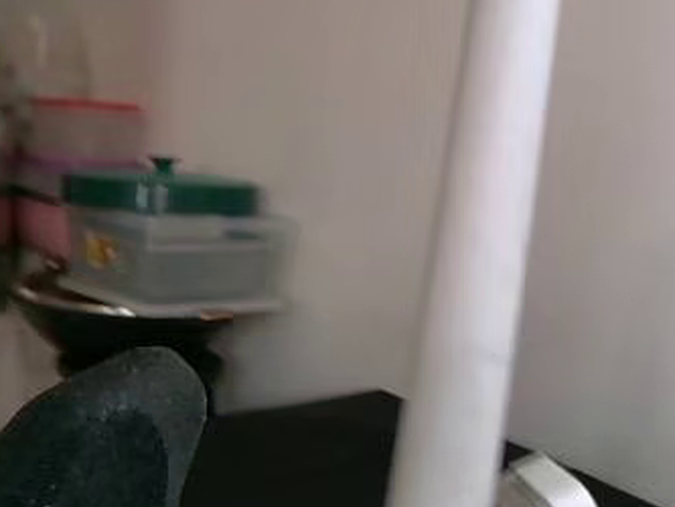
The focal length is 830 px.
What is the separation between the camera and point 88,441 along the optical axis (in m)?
0.072

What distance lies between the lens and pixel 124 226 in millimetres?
1090

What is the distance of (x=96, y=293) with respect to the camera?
3.656 ft

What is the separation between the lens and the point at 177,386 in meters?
0.092
